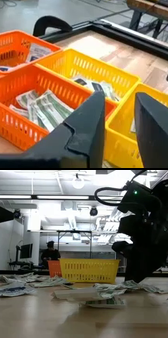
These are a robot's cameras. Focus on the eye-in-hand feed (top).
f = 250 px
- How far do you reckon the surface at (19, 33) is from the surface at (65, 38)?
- Approx. 18.1 centimetres.
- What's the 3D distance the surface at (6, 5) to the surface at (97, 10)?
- Approx. 118.7 centimetres.
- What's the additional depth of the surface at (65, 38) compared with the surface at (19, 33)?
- Approx. 16.1 centimetres.
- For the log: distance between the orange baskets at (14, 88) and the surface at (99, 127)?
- Approx. 32.1 centimetres.
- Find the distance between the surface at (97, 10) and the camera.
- Approx. 343.4 centimetres.
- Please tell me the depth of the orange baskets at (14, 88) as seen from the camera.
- Approx. 38.0 centimetres.
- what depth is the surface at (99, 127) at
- Approx. 7.7 centimetres.
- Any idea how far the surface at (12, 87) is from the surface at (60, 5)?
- Approx. 313.2 centimetres.
